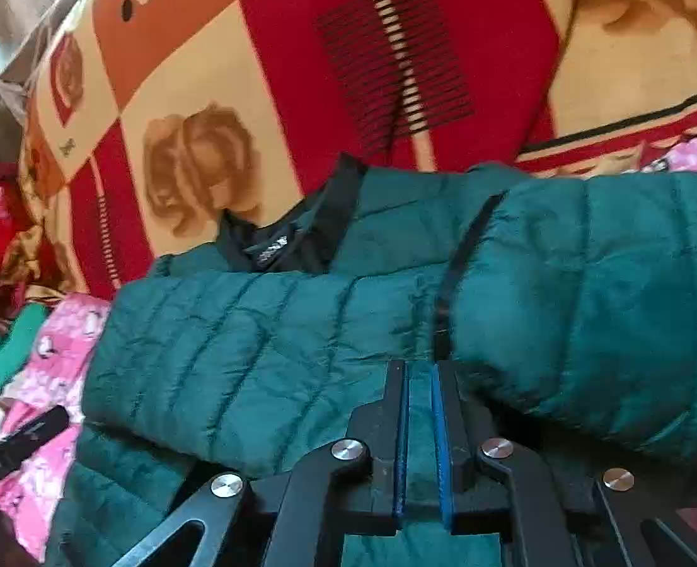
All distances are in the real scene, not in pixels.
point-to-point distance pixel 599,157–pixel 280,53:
29.3 cm
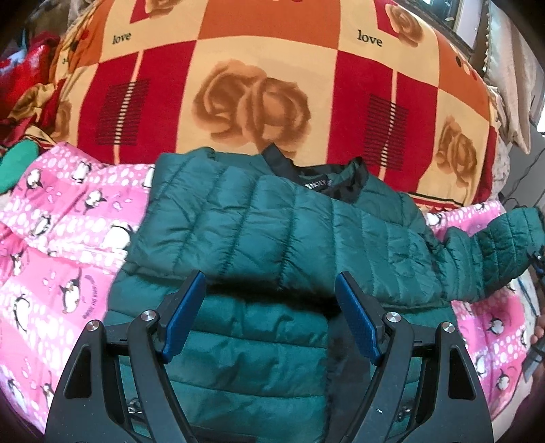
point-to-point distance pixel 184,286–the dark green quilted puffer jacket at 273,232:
12.2 cm
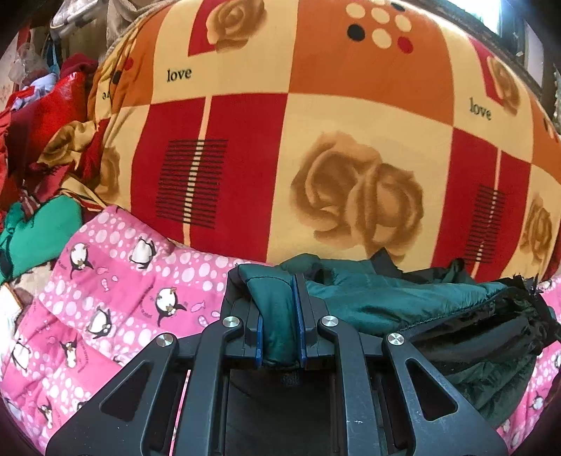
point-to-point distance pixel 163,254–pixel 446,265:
45.8 cm
